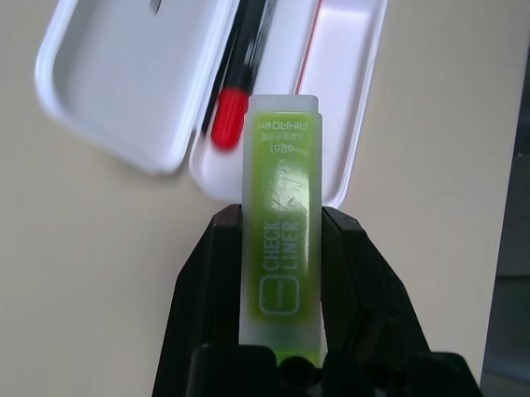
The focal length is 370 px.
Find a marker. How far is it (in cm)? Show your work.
Location: (258, 11)
Edge pixels: (230, 59), (258, 66)
Apparent span = √((258 - 230)² + (66 - 59)²) = 29 px
Real span ≈ 1.7 cm
Distance = focal length × real span / apparent span = 370 × 1.7 / 29 = 21.7 cm
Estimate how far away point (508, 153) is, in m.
0.195
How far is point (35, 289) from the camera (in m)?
0.213
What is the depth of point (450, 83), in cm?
20.8
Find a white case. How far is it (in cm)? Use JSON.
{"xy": [125, 72], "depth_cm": 16.9}
